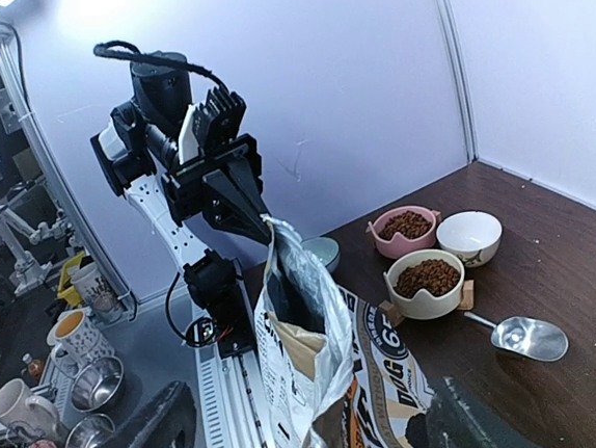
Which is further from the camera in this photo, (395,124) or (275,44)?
(395,124)

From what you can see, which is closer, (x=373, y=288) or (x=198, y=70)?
(x=198, y=70)

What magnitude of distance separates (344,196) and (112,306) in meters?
0.641

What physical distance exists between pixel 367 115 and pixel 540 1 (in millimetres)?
491

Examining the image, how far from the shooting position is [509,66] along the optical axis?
66.2 centimetres

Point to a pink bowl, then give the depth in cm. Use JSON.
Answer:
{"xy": [404, 247], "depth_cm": 61.4}

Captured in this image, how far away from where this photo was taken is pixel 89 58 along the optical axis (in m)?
0.578

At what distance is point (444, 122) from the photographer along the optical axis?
34.86 inches

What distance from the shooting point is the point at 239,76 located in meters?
0.691

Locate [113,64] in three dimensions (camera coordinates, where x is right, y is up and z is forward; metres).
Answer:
(-0.378, 0.320, 0.601)

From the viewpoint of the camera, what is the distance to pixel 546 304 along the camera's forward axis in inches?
17.25

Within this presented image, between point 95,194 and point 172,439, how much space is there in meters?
0.747

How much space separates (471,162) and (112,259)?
0.999 m

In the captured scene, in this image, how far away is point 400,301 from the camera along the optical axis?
50.3 centimetres

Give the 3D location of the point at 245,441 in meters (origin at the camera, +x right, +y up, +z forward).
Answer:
(-0.074, -0.303, 0.426)

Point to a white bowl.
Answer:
(468, 244)

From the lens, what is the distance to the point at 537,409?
0.320 meters

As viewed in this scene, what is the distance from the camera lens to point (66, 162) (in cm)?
64.4

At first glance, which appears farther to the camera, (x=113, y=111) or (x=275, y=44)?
(x=275, y=44)
